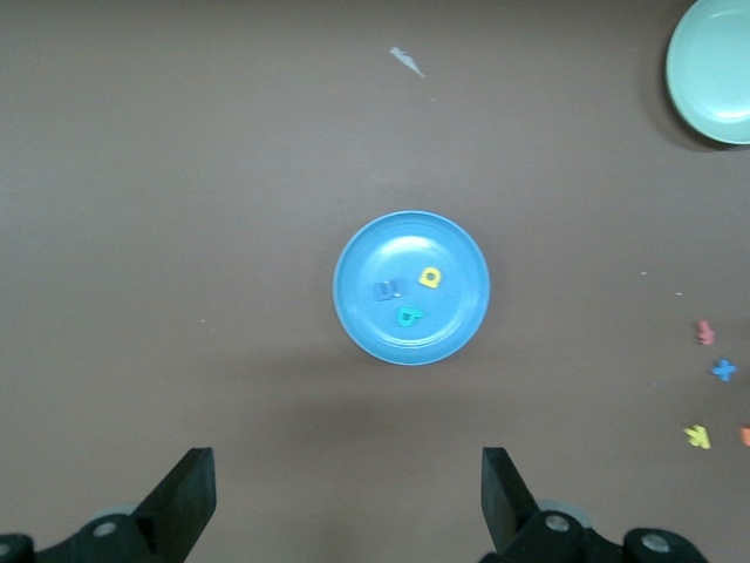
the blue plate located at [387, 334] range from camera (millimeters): 599
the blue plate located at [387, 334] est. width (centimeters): 20.0
